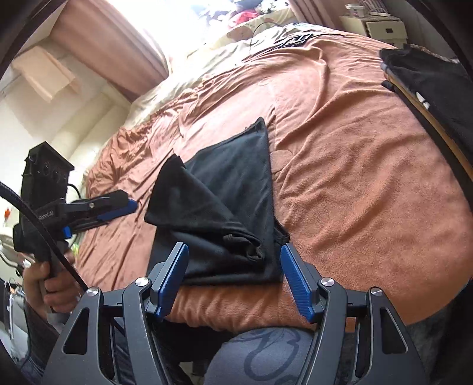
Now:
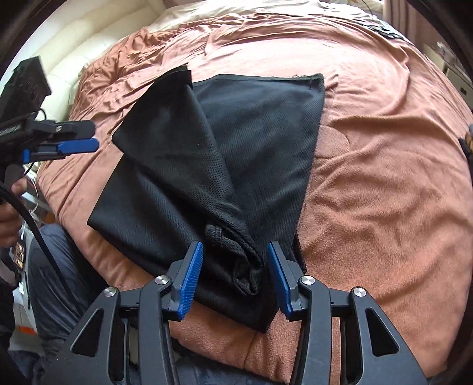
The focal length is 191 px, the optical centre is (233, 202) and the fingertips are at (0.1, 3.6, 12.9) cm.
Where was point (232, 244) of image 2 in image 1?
[239, 238]
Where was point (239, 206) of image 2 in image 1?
[239, 222]
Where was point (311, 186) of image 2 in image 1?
[277, 191]
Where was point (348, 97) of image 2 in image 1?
[284, 121]
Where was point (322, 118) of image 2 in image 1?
[271, 148]
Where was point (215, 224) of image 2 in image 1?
[227, 234]
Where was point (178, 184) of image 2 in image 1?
[201, 225]
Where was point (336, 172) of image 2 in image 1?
[287, 175]
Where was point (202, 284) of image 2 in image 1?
[233, 272]
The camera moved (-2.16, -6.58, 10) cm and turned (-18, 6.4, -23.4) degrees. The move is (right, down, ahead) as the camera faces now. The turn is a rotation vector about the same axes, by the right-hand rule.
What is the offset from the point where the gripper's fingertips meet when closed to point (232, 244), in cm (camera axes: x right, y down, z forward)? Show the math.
Same point in image 1: (239, 238)
Lens distortion: small
Without the rotation = (239, 238) rotated by (18, -6.4, 23.4) degrees = (215, 174)
Shift in y = 174 − 244 = -70 px
Pixels from centre = 174 − 202 = -28 px
Depth = (focal length × move down − pixels from centre × move ahead) / shift = (191 × (-6.58) − (-28) × 10) / (-70) = (-1256.78 − (-280)) / (-70) = -976.78 / (-70) = 14.0 cm
Right of the camera = (x − centre x) × depth / focal length = (232 − 233) × 14.0 / 191 = -0.1 cm
Down from the camera = (y − centre y) × depth / focal length = (244 − 202) × 14.0 / 191 = 3.1 cm
From the fingertips = (right, down, depth) − fingertips = (-0.1, 3.1, 14.0) − (0.1, 3.6, 12.9) = (-0.2, -0.5, 1.1) cm
Between the fingers? maybe
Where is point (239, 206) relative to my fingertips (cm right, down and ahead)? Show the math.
Same point in image 1: (239, 222)
Lens distortion: small
Without the rotation = (239, 222) rotated by (18, -6.4, 23.4) degrees = (222, 159)
Shift in y = 159 − 206 = -47 px
Pixels from centre = 159 − 202 = -43 px
Depth = (focal length × move down − pixels from centre × move ahead) / shift = (191 × (-6.58) − (-43) × 10) / (-47) = (-1256.78 − (-430)) / (-47) = -826.78 / (-47) = 17.6 cm
Right of the camera = (x − centre x) × depth / focal length = (239 − 233) × 17.6 / 191 = 0.6 cm
Down from the camera = (y − centre y) × depth / focal length = (206 − 202) × 17.6 / 191 = 0.4 cm
From the fingertips = (right, down, depth) − fingertips = (0.6, 0.4, 17.6) − (0.1, 3.6, 12.9) = (0.5, -3.2, 4.7) cm
Between the fingers? no
